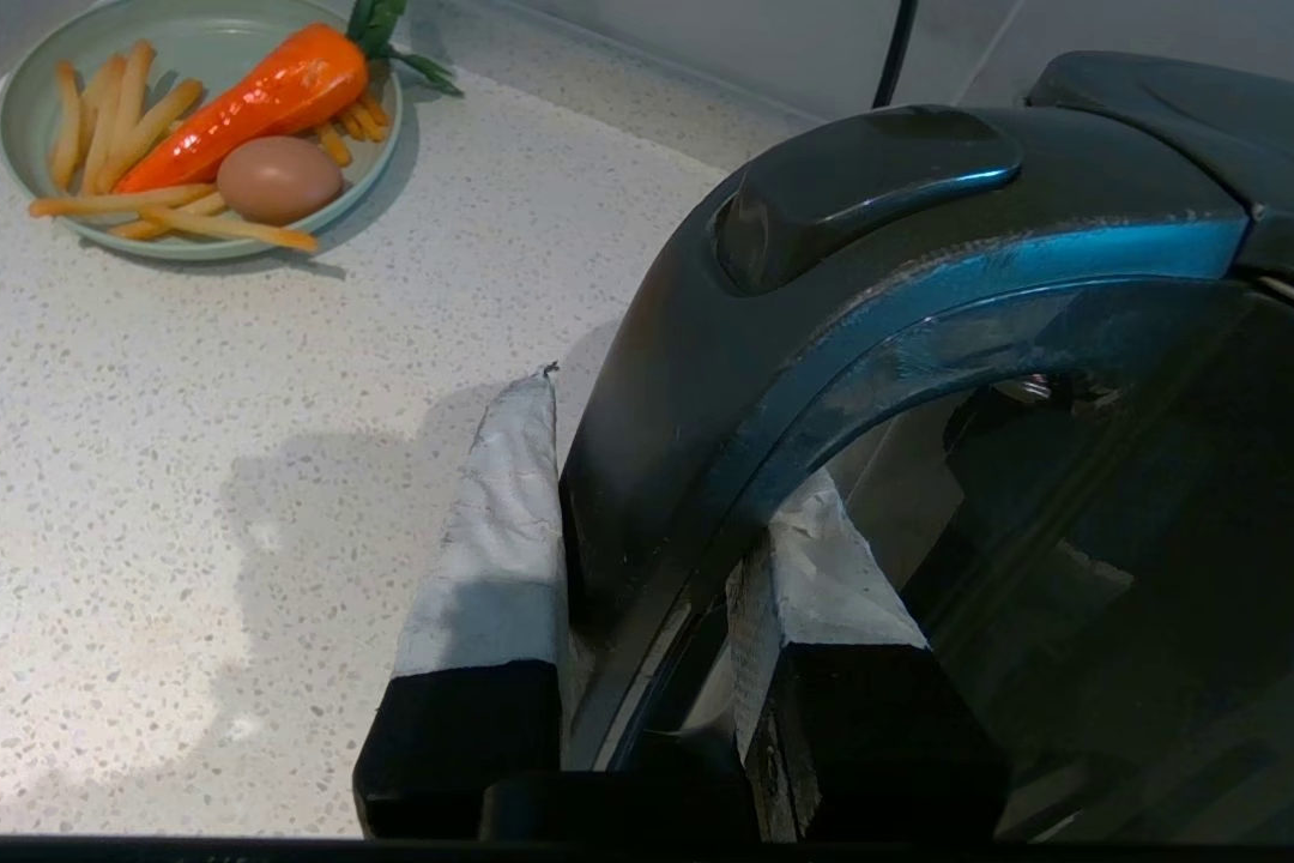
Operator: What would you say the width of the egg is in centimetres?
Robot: approx. 5.4 centimeters
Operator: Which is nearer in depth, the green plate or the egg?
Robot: the egg
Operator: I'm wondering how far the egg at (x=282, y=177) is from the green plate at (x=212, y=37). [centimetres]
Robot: approx. 13.9 centimeters
